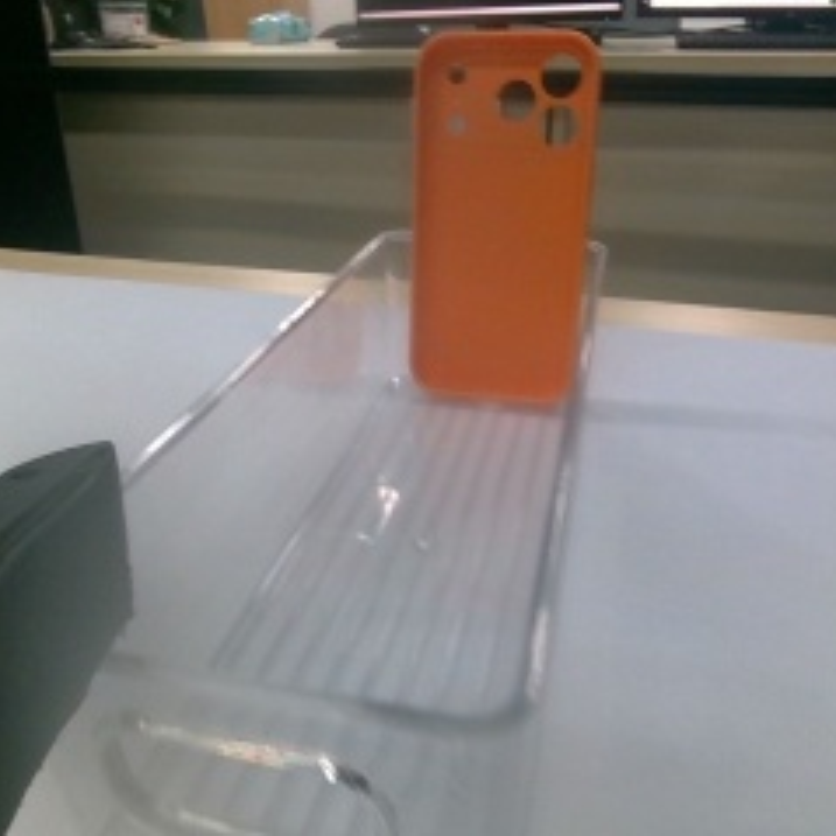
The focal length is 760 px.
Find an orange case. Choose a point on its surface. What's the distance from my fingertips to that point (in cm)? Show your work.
Where the fingertips would meet: at (485, 459), depth ≈ 11.2 cm
Orange case: at (505, 127), depth ≈ 31.4 cm
Ahead = object depth - fingertip depth = 31.4 - 11.2 = 20.2 cm
Right of the fingertips ≈ 2.4 cm
Down from the fingertips ≈ -12.6 cm
Distance = sqrt(ahead^2 + right^2 + down^2) = sqrt(20.2^2 + 2.4^2 + (-12.6)^2) = 23.9 cm
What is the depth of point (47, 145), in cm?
131.4
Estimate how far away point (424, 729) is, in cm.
11.3
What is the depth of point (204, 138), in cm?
157.2
